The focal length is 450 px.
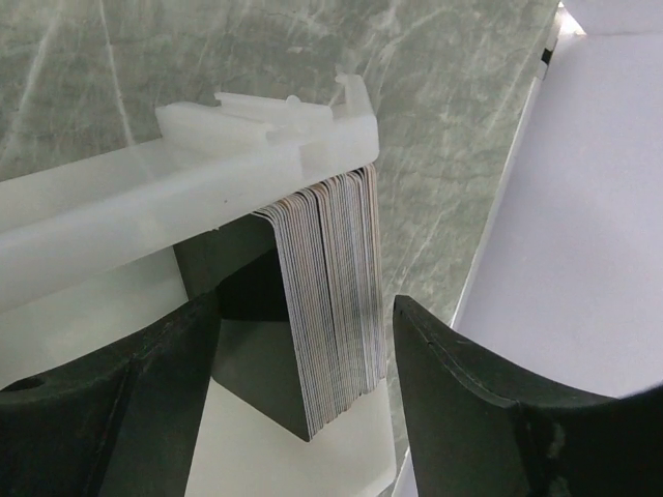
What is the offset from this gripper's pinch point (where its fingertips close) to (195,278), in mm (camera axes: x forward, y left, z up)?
(4, 37, 8)

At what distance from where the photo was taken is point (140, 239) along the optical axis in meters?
0.095

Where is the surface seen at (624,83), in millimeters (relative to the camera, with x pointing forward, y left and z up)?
(282, -183, 103)

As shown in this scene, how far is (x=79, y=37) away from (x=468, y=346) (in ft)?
0.424

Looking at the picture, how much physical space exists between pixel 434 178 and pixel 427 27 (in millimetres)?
73

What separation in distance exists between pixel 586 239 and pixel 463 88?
139 mm

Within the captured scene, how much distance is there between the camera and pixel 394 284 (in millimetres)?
245

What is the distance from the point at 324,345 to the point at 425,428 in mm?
42

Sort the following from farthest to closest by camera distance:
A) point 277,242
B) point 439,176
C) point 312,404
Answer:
1. point 439,176
2. point 312,404
3. point 277,242

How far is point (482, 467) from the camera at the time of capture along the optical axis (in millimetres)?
66

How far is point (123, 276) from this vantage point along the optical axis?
149 millimetres

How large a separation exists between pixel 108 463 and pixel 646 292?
29.5 centimetres

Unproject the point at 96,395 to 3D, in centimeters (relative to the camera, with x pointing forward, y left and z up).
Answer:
(6.9, 3.7, -2.3)

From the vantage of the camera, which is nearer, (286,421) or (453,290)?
(286,421)

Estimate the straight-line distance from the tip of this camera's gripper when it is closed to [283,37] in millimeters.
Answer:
94

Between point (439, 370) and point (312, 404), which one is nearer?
point (439, 370)

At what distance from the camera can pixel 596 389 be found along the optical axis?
28.2cm

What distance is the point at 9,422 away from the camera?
4.9 cm

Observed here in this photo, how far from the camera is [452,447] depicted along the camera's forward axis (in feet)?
0.265

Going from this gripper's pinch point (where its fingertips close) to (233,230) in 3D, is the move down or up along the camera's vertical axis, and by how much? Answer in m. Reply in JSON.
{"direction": "up", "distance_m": 0.023}

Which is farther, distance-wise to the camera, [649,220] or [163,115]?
[649,220]

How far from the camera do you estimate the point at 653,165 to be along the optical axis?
0.881 feet

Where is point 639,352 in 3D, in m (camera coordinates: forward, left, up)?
(0.267, -0.182, -0.061)

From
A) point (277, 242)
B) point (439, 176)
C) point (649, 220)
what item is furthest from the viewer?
point (649, 220)

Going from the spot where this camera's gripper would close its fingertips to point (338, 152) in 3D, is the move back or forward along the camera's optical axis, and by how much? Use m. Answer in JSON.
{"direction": "back", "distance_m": 0.030}

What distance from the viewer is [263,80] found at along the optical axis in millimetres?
159

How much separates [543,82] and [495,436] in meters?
0.308
